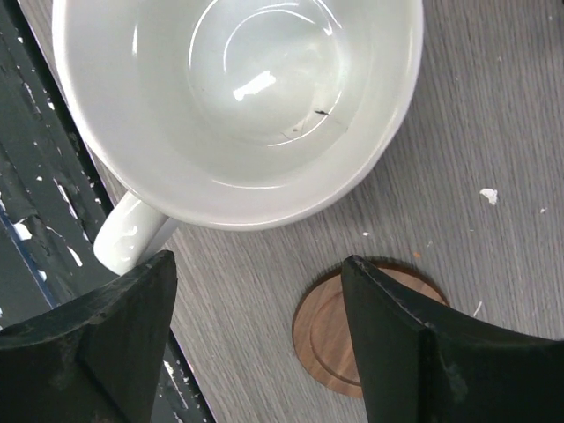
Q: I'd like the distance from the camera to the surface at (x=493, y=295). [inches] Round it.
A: 8 in
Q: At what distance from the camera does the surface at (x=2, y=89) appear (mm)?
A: 191 mm
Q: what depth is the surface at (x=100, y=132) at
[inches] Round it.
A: 4 in
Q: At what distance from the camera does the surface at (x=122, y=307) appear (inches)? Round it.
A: 4 in
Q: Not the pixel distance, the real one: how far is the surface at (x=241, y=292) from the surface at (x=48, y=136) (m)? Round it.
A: 0.14 m
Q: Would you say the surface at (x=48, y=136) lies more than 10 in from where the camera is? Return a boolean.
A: false
